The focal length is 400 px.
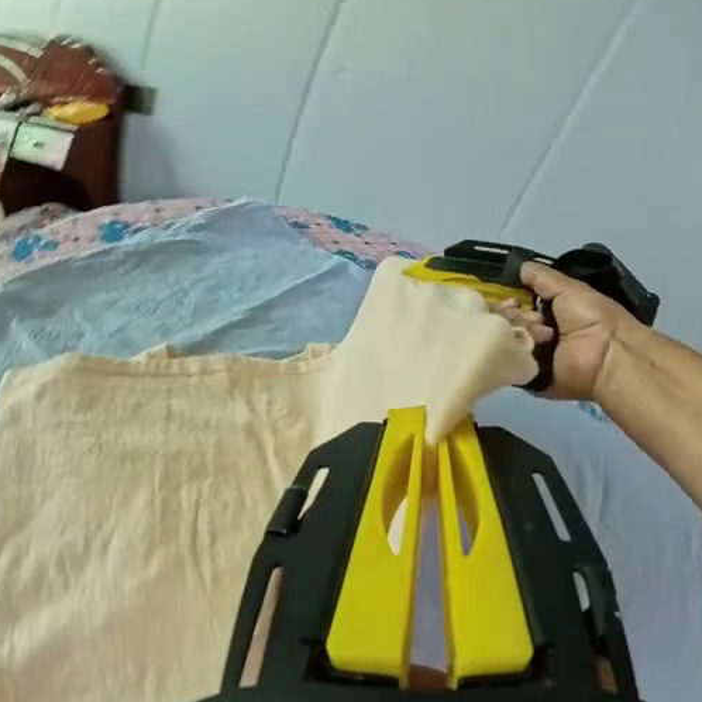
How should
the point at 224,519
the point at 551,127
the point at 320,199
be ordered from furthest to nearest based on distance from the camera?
1. the point at 320,199
2. the point at 551,127
3. the point at 224,519

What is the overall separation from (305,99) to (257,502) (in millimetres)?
932

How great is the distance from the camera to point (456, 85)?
2.525 ft

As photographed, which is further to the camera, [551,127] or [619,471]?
[551,127]

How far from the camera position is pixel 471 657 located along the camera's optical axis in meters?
0.05

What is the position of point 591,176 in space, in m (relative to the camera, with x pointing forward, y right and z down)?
(0.751, 0.513, -0.415)

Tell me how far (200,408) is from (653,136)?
99.4cm

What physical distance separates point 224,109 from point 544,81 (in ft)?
2.57

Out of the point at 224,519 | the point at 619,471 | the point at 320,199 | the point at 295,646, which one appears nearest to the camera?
the point at 295,646

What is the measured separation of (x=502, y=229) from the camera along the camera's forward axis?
89.3 centimetres

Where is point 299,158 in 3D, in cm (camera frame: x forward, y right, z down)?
(98.0, -14.4, -49.3)

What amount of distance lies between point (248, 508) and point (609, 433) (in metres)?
0.63

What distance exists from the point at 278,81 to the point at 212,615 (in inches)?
42.49

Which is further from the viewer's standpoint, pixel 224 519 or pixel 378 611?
pixel 224 519

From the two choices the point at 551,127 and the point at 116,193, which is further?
the point at 116,193

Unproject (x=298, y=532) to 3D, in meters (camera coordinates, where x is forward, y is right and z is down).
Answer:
(0.080, -0.012, 0.038)

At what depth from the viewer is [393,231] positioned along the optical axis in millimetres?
996

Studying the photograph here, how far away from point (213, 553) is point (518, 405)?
49.6cm

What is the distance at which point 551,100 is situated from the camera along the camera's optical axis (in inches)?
27.91

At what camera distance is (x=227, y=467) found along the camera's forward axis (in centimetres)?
36.6

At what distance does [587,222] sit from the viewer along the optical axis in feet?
2.63

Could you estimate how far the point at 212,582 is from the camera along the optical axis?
10.98 inches

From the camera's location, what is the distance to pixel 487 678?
0.158 feet
